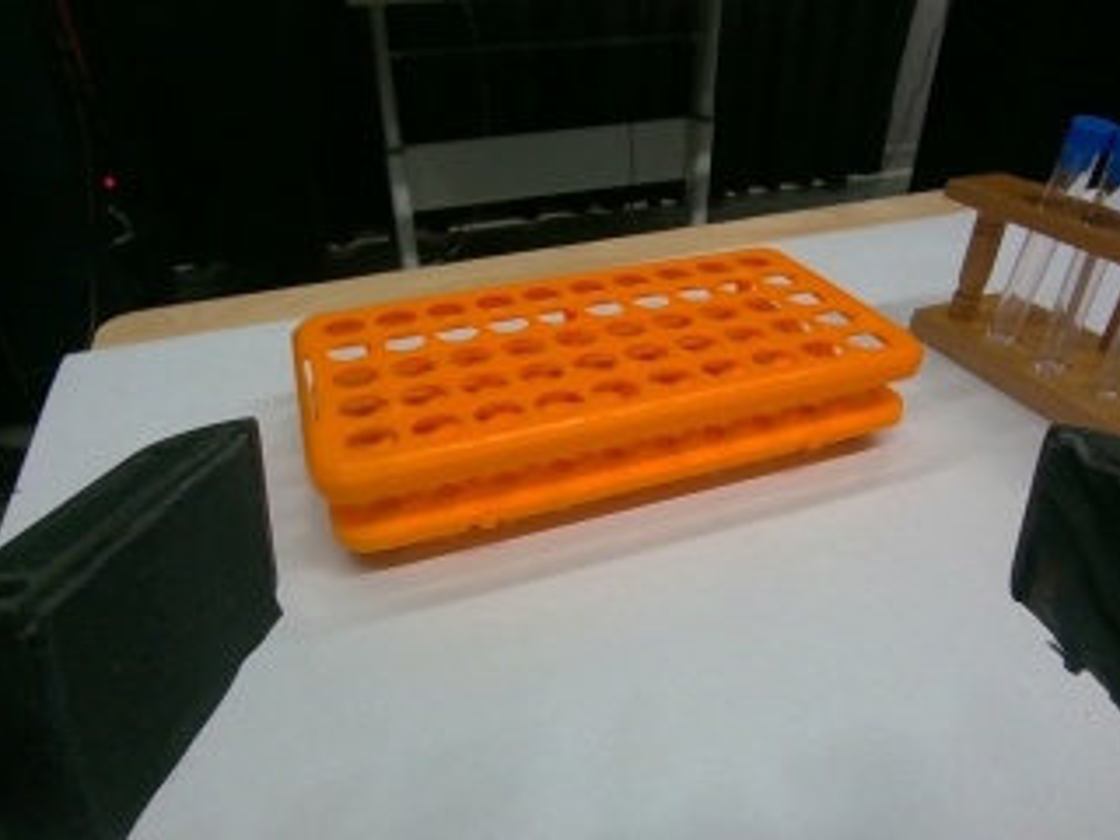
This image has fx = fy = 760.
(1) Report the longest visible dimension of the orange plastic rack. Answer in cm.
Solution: 24.1 cm.
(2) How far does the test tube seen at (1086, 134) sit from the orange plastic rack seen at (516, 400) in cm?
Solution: 26.4 cm.
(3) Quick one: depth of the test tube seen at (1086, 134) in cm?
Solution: 31.5 cm.
